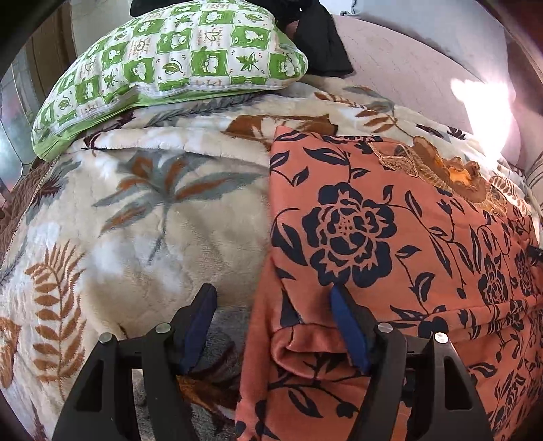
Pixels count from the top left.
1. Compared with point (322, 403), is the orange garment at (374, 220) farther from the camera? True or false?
true
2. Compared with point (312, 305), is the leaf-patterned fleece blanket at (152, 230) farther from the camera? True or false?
true
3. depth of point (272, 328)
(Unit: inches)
about 3.8 inches
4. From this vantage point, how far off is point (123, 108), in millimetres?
about 213 millimetres
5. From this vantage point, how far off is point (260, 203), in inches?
about 6.4 inches
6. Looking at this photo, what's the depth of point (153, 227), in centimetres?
about 14.3 centimetres
